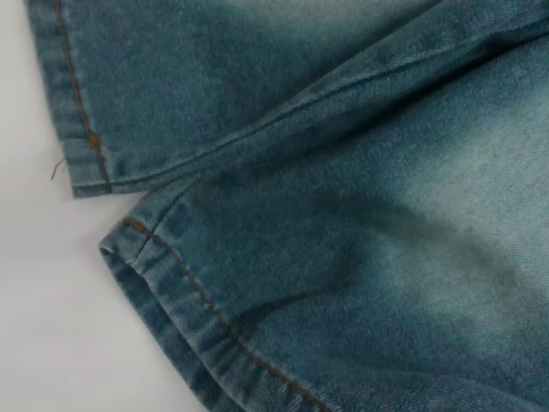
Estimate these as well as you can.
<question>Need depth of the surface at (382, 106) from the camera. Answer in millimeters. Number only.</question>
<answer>216</answer>
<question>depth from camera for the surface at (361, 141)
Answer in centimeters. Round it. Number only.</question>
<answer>22</answer>
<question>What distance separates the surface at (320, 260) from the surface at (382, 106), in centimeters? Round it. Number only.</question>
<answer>7</answer>
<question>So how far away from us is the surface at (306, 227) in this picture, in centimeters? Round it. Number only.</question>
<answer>22</answer>
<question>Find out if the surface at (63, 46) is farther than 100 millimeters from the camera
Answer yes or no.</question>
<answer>Yes.</answer>
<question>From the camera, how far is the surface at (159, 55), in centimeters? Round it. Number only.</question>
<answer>23</answer>
